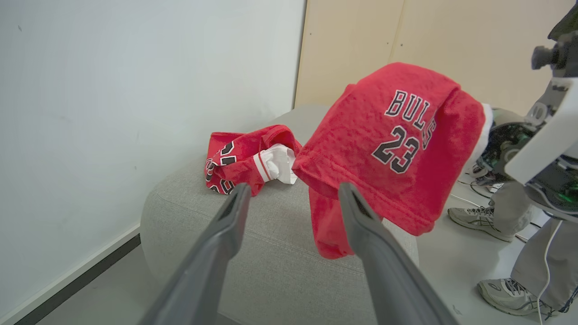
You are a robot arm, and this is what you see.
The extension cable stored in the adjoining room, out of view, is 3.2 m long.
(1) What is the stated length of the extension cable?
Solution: 3.2 m
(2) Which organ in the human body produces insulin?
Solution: The pancreas
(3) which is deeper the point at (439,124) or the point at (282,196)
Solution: the point at (282,196)
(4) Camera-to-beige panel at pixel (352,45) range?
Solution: 132.3 cm
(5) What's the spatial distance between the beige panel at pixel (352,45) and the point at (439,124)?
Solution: 137.3 cm
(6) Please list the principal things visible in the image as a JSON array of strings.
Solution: ["red jersey", "red and white fabric", "grey surface", "white wall", "beige panel", "shoes", "dark gripper fingers", "white mechanical device"]
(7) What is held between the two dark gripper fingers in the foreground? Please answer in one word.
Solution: Nothing
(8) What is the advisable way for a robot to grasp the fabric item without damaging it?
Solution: Pinch it gently, without tearing it.
